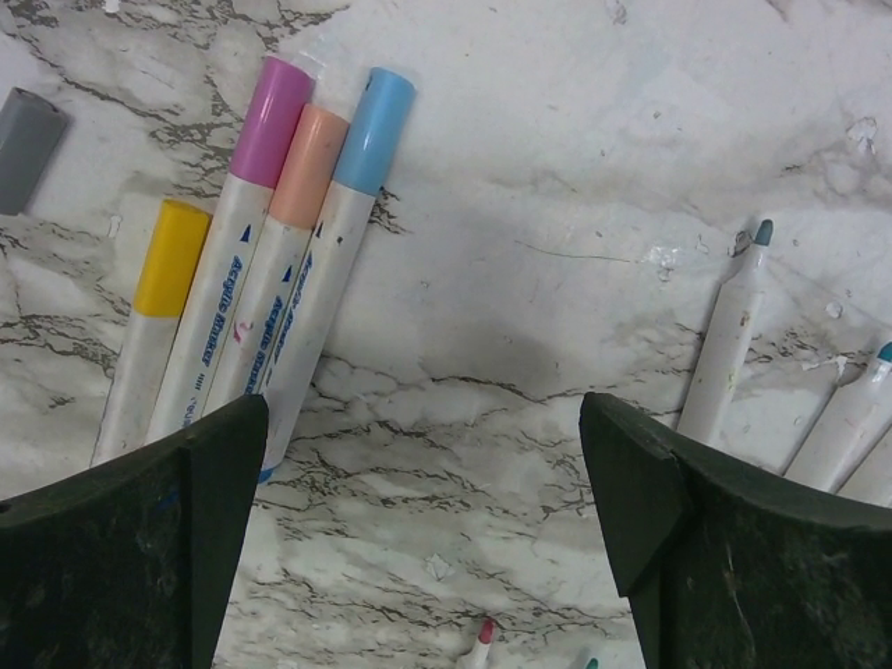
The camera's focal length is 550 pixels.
the peach cap @ (321, 133) measured width (mm): 12
3D distance between the white pen @ (722, 354) and the yellow cap @ (181, 229) (mm): 159
physical length of the yellow cap @ (181, 229) (mm): 31
less depth (the white pen @ (722, 354) vs the peach cap @ (321, 133)): peach cap
the peach cap @ (321, 133) max extent (mm): 31
